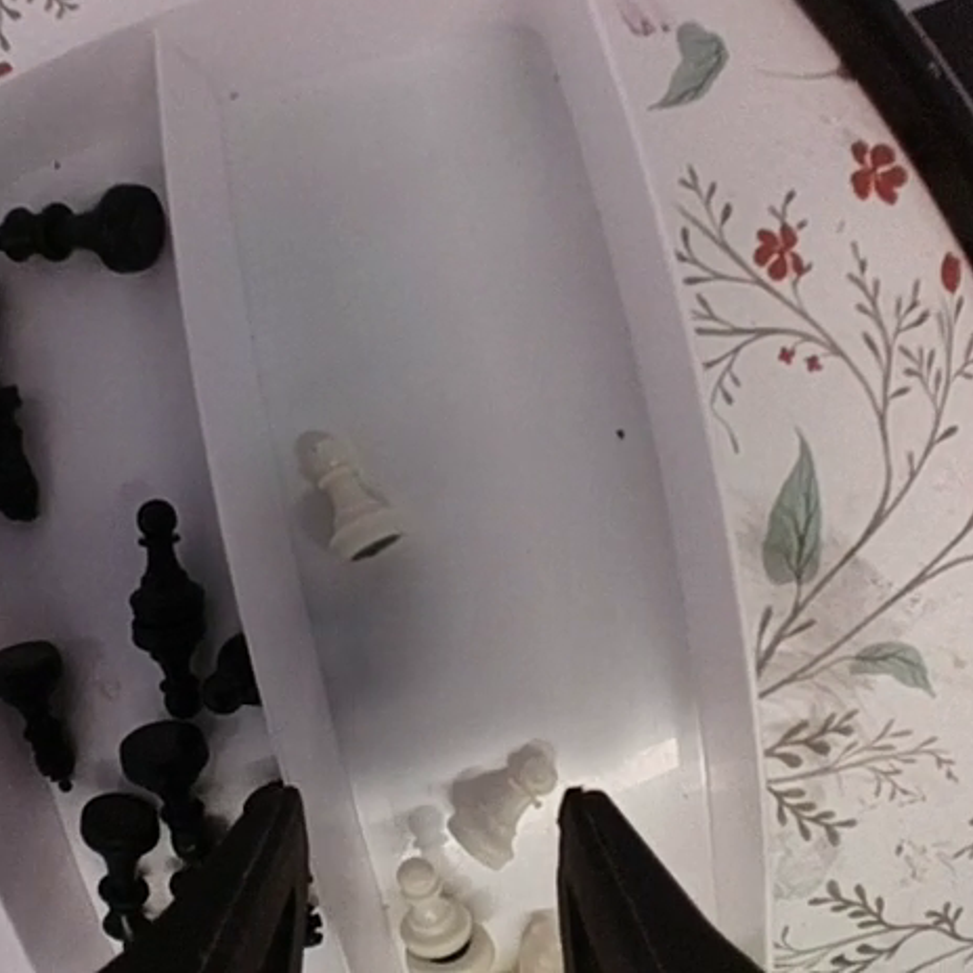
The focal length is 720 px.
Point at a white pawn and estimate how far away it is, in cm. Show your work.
Position in the image: (368, 527)
Opposite edges: (328, 435), (373, 555)
Span in the image = √((373 - 328)² + (555 - 435)²) = 128 px
Real span ≈ 2.6 cm
Distance = focal length · real span / span in the image = 720 · 2.6 / 128 = 14.6 cm
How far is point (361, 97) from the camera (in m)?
0.146
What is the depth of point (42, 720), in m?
0.142
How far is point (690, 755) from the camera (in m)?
0.138
